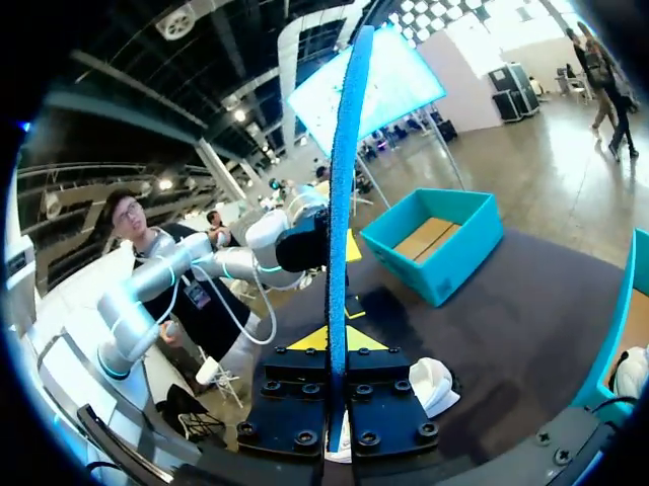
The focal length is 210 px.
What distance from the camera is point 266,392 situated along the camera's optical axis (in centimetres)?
6.0

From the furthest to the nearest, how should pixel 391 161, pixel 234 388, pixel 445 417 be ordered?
pixel 391 161 > pixel 234 388 > pixel 445 417

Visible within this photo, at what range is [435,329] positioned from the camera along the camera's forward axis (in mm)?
429

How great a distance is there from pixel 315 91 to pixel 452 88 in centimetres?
492.1

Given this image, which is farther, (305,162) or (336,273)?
(305,162)

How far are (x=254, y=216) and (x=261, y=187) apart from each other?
11.928 feet

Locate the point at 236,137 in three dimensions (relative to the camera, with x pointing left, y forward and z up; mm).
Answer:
(3315, 5686, 3642)

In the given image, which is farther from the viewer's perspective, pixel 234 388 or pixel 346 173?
pixel 234 388

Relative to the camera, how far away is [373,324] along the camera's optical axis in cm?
56.4

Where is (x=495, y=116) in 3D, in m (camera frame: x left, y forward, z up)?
(-3.785, 3.361, 3.201)

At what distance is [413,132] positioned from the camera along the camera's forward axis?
5.704 meters

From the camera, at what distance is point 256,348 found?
0.797 meters

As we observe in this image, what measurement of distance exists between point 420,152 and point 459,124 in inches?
59.30

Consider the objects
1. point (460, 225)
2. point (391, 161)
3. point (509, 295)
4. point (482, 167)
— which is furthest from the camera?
point (391, 161)

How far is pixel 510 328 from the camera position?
0.984 feet

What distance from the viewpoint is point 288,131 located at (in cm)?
583.4

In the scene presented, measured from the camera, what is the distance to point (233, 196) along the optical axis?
5154mm

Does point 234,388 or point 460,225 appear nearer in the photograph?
point 460,225

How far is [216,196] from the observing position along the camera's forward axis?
6224 mm

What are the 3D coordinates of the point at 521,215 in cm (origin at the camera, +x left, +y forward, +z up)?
(-169.2, 142.0, 31.4)

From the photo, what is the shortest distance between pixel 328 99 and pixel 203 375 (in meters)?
2.601

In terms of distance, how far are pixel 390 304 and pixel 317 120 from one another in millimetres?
1440

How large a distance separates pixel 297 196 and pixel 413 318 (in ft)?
1.333
